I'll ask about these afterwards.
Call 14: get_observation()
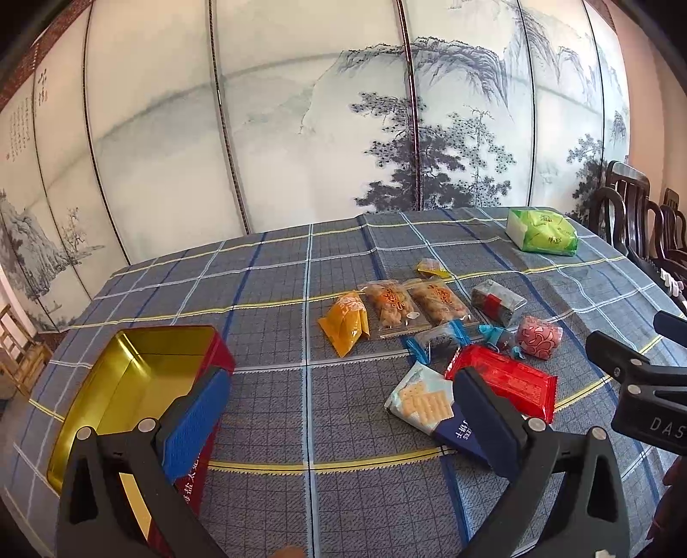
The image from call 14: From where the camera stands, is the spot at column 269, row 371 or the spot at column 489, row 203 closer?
Should be the spot at column 269, row 371.
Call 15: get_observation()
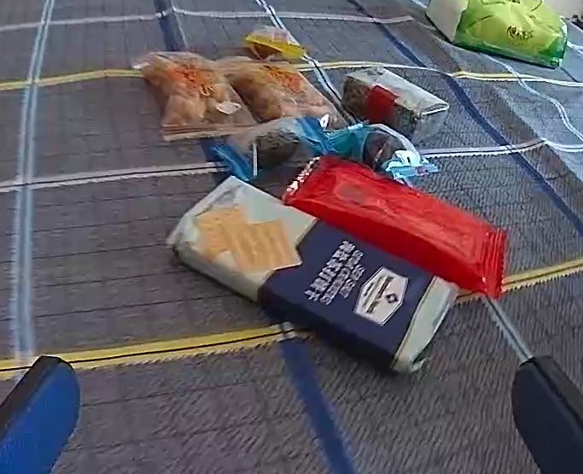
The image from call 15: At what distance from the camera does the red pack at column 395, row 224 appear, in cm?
The camera is 24.0 centimetres from the red pack at column 395, row 224.
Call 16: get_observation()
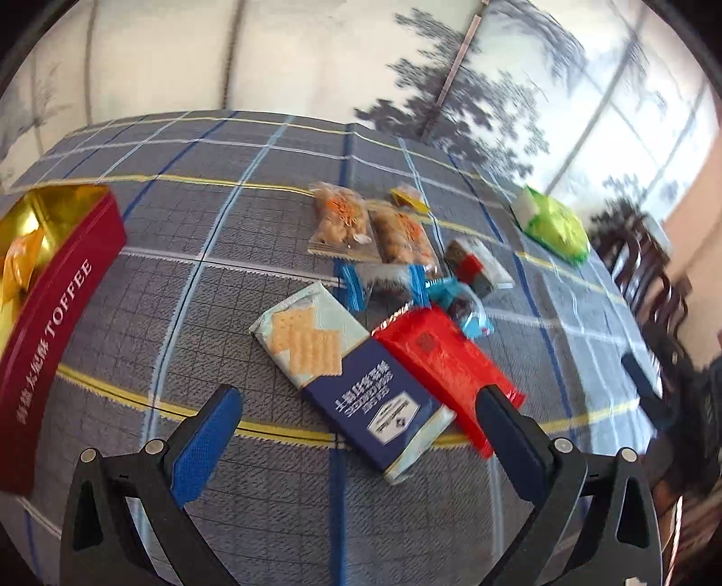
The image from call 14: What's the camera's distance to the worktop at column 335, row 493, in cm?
Around 15.3 centimetres.
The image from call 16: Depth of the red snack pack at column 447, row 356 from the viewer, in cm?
16.8 centimetres or so.
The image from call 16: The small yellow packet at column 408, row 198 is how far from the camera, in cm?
The camera is 25.8 centimetres from the small yellow packet at column 408, row 198.
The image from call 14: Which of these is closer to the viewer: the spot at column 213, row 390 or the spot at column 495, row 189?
The spot at column 213, row 390 is the nearer one.
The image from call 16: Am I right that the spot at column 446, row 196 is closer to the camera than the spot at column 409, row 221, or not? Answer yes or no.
no
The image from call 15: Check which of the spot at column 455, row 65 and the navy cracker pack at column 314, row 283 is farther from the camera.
The spot at column 455, row 65.
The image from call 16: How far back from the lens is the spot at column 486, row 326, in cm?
It's 20.1 centimetres away.
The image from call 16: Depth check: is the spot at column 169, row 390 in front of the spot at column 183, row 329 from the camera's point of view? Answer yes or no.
yes
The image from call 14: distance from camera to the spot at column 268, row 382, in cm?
Roughly 24.6 centimetres from the viewpoint.
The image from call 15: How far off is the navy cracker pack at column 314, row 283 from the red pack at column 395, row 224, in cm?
roughly 5.3 centimetres
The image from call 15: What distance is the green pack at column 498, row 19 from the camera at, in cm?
45.8 centimetres from the camera.
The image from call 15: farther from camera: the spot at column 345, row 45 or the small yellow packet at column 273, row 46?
My answer is the spot at column 345, row 45.
